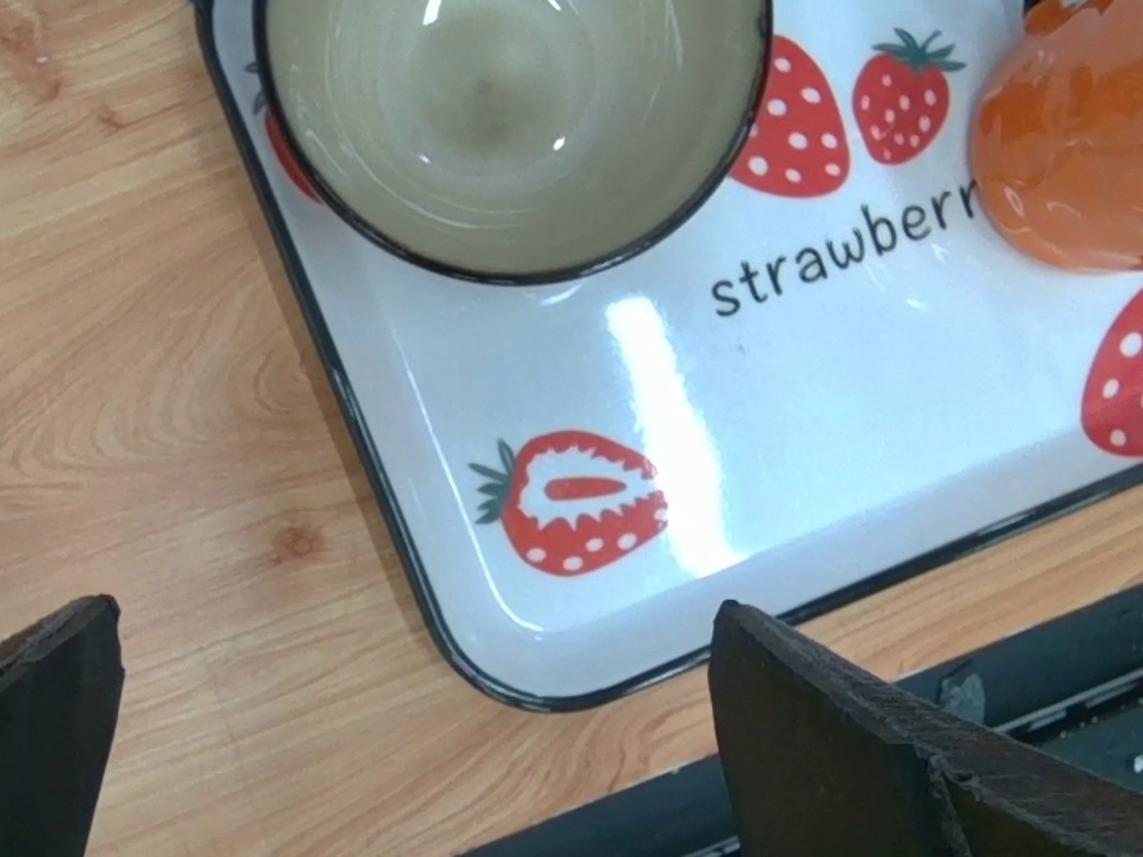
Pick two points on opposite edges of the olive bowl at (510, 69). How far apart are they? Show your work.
Actual size ≈ 12.5 cm
Opposite edges: (267, 90), (758, 90)
Size in pixels = 758 - 267 = 491 px
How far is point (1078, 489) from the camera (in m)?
0.346
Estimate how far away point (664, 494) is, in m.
0.343
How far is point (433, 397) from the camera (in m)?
0.334
